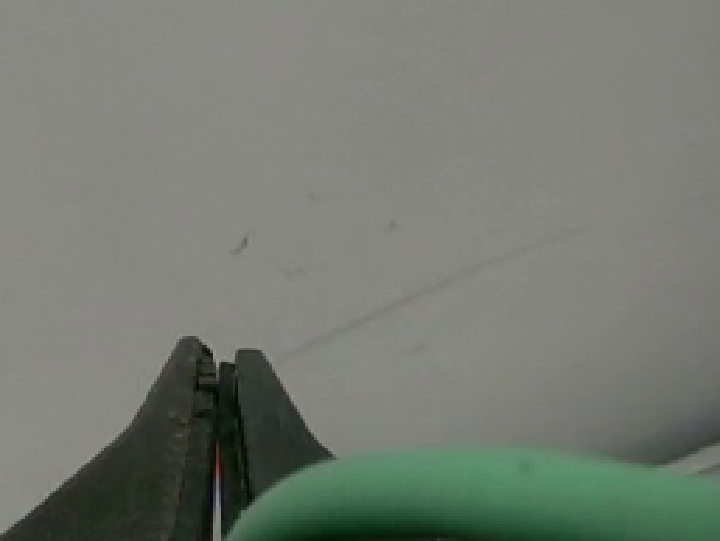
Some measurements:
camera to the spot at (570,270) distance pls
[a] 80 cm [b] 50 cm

[b] 50 cm

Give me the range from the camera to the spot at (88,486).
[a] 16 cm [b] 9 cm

[b] 9 cm

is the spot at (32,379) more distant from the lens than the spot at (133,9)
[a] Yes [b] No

[a] Yes

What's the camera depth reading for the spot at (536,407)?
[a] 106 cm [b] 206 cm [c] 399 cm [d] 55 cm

[d] 55 cm

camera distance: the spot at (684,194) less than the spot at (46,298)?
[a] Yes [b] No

[b] No

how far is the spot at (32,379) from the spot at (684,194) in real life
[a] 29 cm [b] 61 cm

[a] 29 cm

